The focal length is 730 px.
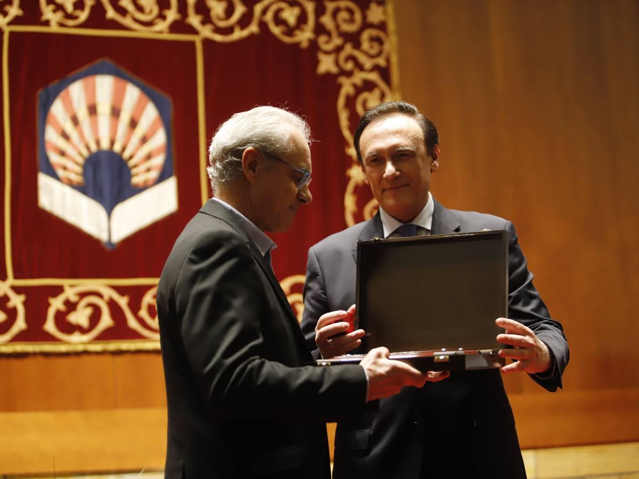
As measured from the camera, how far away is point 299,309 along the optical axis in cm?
372

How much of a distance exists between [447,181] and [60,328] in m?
2.11

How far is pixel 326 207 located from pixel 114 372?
134 cm

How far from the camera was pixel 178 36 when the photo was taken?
148 inches

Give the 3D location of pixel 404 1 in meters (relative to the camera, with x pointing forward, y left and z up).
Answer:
(4.06, -0.47, 1.33)

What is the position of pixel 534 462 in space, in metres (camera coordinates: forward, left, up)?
(3.73, -1.10, -1.14)

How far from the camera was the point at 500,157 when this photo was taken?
4.01 m

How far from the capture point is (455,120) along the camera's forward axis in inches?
157

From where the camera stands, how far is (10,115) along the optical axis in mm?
3523

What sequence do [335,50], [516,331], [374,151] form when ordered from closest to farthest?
[516,331] < [374,151] < [335,50]

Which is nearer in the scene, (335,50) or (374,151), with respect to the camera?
(374,151)

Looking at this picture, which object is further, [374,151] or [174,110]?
[174,110]

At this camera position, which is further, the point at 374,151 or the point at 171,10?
the point at 171,10

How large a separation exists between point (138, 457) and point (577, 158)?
2.82 metres

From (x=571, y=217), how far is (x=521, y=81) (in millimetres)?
813

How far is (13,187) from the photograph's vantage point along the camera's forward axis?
3486 mm

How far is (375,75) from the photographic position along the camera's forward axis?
3964mm

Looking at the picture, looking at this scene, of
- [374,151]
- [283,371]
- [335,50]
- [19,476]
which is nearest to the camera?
[283,371]

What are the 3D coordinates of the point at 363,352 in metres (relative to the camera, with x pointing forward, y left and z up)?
(1.77, -0.11, -0.28)

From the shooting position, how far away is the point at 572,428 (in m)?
3.82

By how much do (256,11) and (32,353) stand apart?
2080mm

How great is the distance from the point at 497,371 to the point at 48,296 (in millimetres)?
2328

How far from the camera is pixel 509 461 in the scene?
5.94 feet
